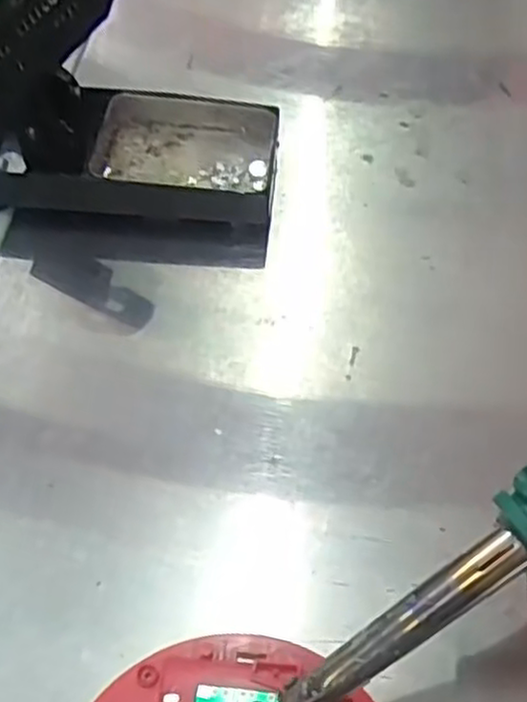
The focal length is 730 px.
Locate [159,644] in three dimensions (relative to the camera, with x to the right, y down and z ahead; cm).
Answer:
(-3.9, 11.0, 26.5)

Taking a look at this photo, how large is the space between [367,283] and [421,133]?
0.422ft

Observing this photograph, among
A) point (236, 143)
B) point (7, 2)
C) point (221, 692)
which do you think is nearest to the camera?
point (221, 692)

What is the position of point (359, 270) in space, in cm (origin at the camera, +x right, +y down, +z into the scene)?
(5.0, -4.1, 38.5)

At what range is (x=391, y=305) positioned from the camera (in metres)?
0.378

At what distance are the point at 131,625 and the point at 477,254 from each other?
0.840 feet

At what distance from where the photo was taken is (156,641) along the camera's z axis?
10.49 inches

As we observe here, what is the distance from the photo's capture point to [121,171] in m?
0.416

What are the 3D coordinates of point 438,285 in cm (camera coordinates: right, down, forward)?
(9.1, -3.3, 38.4)

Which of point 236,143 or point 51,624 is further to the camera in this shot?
point 236,143

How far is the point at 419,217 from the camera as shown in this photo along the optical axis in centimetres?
40.6

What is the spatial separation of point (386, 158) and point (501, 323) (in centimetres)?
12.7

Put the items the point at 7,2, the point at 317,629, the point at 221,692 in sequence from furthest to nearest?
the point at 7,2
the point at 317,629
the point at 221,692

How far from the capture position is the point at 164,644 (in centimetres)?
26.5

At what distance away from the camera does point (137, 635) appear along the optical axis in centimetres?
26.8

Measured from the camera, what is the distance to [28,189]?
39.8cm

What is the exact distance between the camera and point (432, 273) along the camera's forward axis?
387 mm

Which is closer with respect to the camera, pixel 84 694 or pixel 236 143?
pixel 84 694

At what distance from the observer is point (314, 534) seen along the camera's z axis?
29.3cm

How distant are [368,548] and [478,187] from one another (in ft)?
0.755

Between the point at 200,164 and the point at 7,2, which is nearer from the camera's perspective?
the point at 7,2

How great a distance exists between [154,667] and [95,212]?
0.244 metres

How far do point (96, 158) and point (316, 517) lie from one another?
23.3 cm
